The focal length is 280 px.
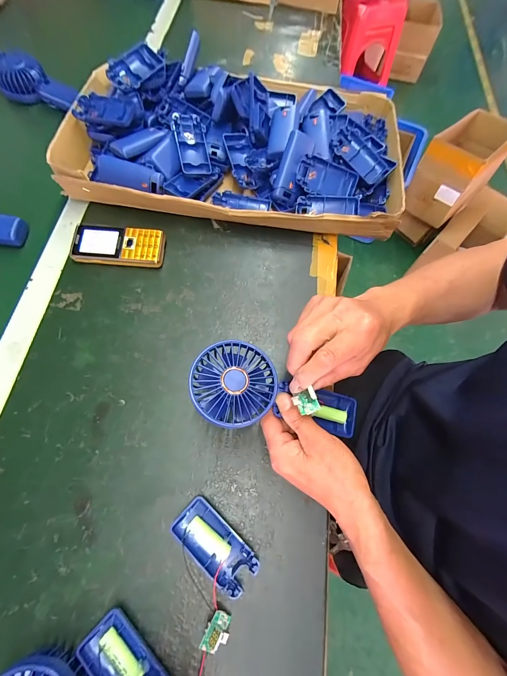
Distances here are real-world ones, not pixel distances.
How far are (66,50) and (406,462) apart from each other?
1.296 m

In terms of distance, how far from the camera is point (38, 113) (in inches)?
26.77

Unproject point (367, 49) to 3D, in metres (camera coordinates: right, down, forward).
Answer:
(0.601, -1.501, 1.598)

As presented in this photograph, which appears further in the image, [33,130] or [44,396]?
[33,130]

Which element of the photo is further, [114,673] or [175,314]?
[175,314]

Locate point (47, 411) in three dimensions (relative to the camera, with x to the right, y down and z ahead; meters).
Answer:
(-0.250, 0.092, 0.333)

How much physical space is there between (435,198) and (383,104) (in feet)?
2.731

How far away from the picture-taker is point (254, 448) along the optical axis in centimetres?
32.3

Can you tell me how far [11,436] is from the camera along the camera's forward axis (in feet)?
1.050

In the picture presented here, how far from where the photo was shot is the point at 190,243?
443 mm

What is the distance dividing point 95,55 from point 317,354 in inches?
47.06

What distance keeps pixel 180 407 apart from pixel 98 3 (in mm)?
1154

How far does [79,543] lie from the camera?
0.281 meters

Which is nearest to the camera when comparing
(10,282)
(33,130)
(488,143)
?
(10,282)

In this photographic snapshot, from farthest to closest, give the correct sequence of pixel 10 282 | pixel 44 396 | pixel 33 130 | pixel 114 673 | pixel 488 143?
1. pixel 488 143
2. pixel 33 130
3. pixel 10 282
4. pixel 44 396
5. pixel 114 673

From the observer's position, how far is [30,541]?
280 mm

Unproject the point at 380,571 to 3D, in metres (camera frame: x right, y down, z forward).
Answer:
(0.112, 0.208, 0.231)

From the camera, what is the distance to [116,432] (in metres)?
0.326

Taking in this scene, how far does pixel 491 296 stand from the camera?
358 millimetres

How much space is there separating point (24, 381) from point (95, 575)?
0.236 meters

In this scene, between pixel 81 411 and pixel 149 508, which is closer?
pixel 149 508

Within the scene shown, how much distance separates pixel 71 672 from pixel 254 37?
1.192 metres

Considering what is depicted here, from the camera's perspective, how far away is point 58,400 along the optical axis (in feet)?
1.111
